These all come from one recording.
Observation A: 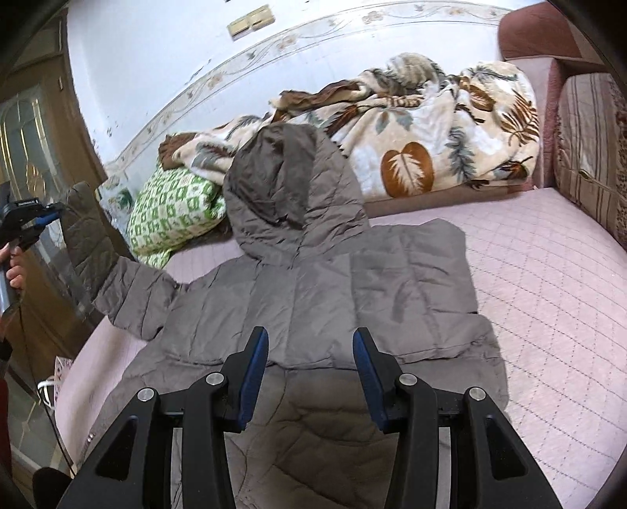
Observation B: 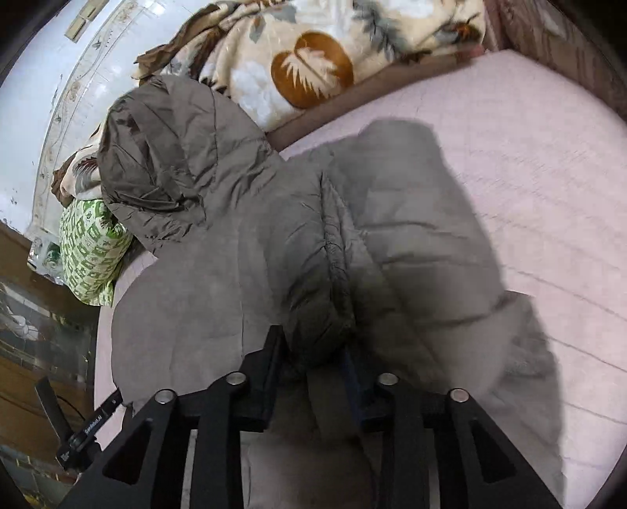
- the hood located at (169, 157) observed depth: 0.27 m
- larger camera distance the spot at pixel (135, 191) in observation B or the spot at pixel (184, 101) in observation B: The spot at pixel (135, 191) in observation B
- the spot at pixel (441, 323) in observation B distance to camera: 0.09 m
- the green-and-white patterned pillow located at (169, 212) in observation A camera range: 0.57 m
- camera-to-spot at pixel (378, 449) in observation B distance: 0.10 m
